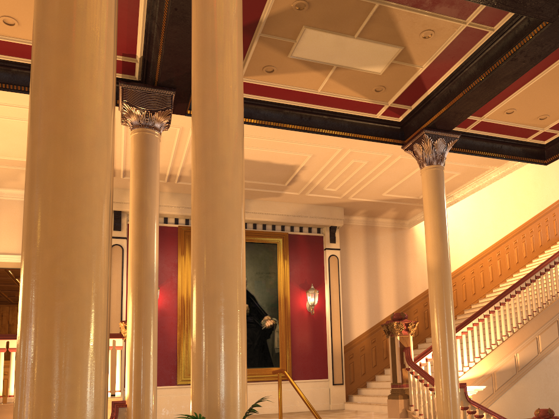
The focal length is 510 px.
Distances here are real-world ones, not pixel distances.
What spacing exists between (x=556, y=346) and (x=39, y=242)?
9.92 meters

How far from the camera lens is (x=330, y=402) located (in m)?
11.3

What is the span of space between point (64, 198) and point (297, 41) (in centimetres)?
483

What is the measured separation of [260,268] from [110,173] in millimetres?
9439

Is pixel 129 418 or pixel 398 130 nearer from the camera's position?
pixel 129 418

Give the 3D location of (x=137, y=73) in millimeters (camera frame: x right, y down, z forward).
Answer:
(-1807, -1678, 7100)

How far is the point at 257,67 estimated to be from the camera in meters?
7.06

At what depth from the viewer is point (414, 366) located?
25.9 ft

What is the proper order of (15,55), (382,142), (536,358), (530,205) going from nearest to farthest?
(15,55)
(382,142)
(536,358)
(530,205)

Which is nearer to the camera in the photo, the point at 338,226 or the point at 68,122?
the point at 68,122

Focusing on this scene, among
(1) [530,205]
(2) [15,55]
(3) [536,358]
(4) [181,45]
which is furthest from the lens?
(1) [530,205]

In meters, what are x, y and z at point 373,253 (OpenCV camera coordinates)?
(2.42, 1.12, 13.11)

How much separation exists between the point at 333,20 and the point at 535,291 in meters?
8.40

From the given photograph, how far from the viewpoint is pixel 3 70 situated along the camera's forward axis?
691 cm

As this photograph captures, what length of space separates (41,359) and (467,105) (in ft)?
22.1

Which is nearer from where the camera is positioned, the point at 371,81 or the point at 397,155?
the point at 371,81

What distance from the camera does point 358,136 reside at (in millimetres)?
8275

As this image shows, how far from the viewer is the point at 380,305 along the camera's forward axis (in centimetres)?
1271

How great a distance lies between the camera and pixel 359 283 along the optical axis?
12.7 meters

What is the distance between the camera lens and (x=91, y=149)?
7.82 feet

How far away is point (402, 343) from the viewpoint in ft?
27.2

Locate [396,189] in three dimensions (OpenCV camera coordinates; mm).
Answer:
(2574, -439, 11504)

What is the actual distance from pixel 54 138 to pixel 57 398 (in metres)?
1.09
